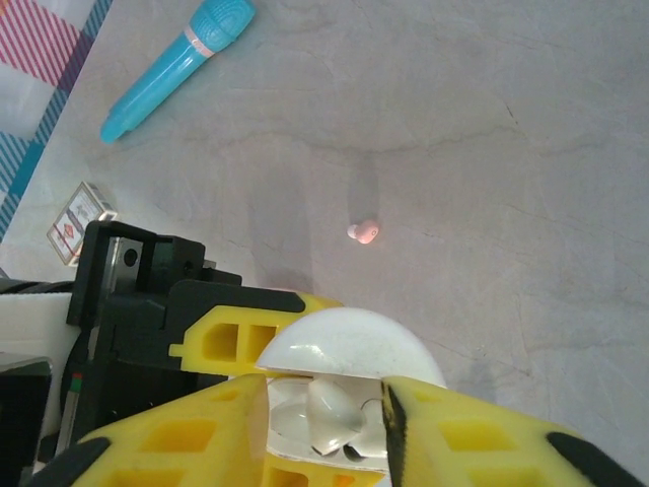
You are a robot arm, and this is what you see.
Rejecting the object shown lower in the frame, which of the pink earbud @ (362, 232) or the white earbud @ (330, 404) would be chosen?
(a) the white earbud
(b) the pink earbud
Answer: b
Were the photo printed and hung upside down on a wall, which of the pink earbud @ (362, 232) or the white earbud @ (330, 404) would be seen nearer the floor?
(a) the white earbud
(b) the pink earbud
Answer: b
